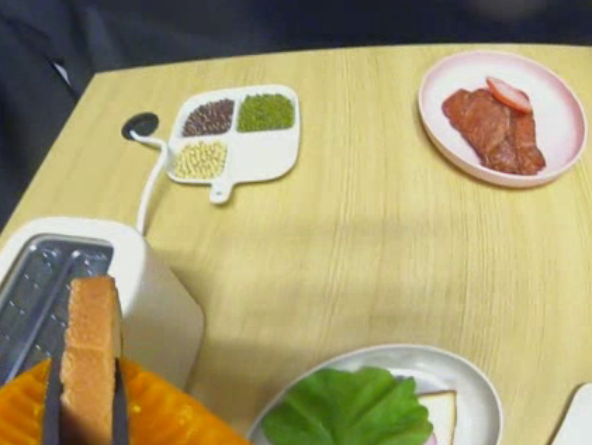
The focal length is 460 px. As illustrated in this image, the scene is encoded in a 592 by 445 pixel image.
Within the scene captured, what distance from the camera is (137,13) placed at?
77.2 cm

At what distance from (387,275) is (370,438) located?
0.552 ft

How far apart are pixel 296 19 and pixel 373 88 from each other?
0.818 feet

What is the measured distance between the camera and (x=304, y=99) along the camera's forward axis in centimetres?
57.8

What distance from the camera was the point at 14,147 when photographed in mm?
863

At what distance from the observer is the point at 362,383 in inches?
13.81

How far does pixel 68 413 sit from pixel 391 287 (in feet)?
1.13

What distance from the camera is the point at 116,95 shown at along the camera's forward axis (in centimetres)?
66.0

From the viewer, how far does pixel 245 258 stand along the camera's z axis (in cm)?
45.9

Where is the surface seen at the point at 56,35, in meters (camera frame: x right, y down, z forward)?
(-0.481, -0.463, 0.810)

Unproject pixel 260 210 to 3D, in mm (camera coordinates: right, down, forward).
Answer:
(-37, -14, 489)

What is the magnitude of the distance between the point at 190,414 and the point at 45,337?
19.5 cm

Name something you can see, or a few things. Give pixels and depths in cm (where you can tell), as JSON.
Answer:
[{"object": "bread slice", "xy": [443, 435]}, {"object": "white toaster", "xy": [159, 313], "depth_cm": 29.9}, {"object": "wooden table", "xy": [384, 271], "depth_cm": 42.8}]

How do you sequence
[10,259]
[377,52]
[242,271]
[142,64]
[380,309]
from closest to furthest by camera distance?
[10,259], [380,309], [242,271], [377,52], [142,64]

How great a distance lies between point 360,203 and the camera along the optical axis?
0.47m

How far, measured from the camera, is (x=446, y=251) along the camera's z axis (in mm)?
426

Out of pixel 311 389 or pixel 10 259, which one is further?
pixel 311 389

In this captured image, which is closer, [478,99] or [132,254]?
[132,254]
